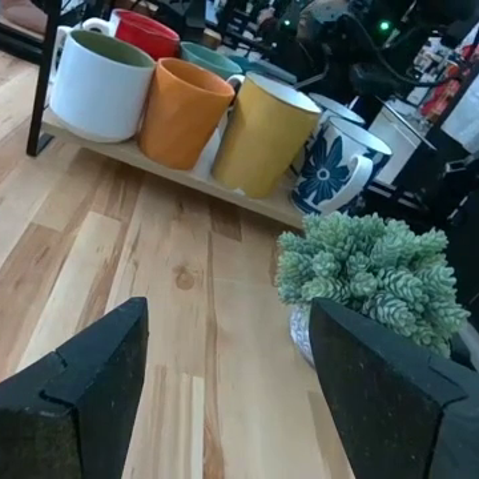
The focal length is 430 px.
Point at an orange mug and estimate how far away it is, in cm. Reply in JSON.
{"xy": [190, 95], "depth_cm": 43.3}
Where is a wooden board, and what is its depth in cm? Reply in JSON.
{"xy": [274, 206], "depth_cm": 52.1}
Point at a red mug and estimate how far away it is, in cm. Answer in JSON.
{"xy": [132, 27], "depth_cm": 51.4}
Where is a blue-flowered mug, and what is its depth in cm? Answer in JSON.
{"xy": [347, 155], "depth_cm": 47.1}
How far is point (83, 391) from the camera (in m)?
0.063
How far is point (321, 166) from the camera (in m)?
0.496
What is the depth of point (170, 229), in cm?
48.1
